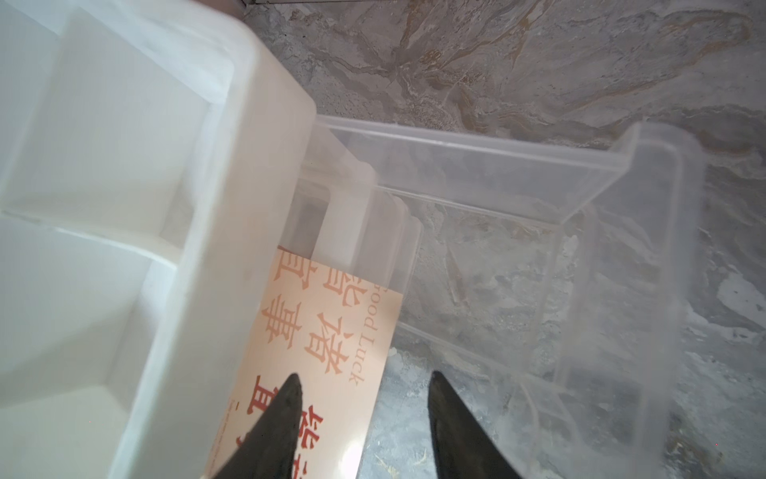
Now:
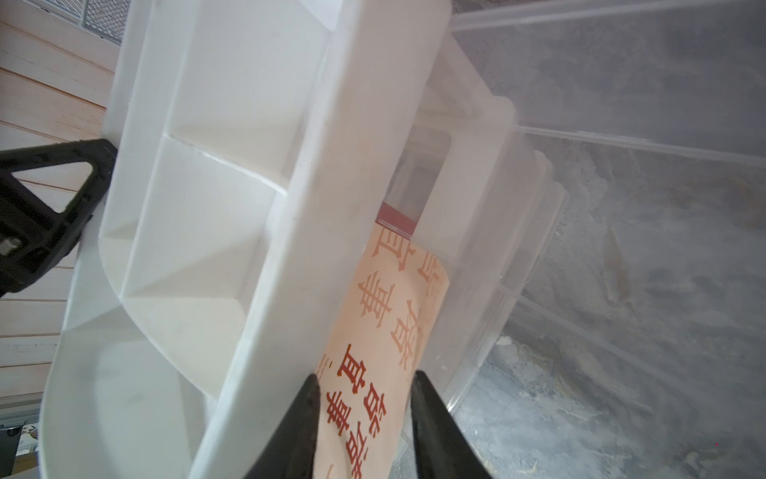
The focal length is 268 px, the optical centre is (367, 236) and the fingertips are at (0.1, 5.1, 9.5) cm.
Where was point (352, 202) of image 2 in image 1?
[245, 269]
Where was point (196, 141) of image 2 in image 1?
[45, 216]
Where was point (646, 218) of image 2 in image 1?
[467, 239]
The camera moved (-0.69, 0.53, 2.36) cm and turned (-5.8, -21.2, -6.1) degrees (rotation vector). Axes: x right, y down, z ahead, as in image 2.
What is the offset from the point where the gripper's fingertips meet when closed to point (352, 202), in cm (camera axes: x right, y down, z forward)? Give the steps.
Match in image 1: (245, 269)
Lens distortion: small, but non-square pixels can throw off triangulation
Estimated depth ~ 7.9 cm
Right of the camera = (x - centre x) * depth / focal length = (352 - 367) * 7.9 / 268 = -0.4 cm
Down from the camera = (y - centre y) * depth / focal length = (202 - 236) * 7.9 / 268 = -1.0 cm
Offset = (right, down, depth) - fingertips = (-0.4, -1.0, 7.9) - (0.1, 5.1, 9.5) = (-0.5, -6.1, -1.6) cm
Between the fingers? no
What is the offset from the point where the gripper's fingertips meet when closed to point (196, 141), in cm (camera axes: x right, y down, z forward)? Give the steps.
Match in image 1: (45, 216)
Lens distortion: small, but non-square pixels can throw off triangulation
Estimated depth ~ 11.9 cm
Right of the camera ~ -7.6 cm
Down from the camera ~ -3.9 cm
Offset = (right, down, depth) - fingertips = (-7.6, -3.9, 11.9) - (0.1, 5.1, 9.5) = (-7.7, -9.0, 2.4) cm
Between the fingers? no
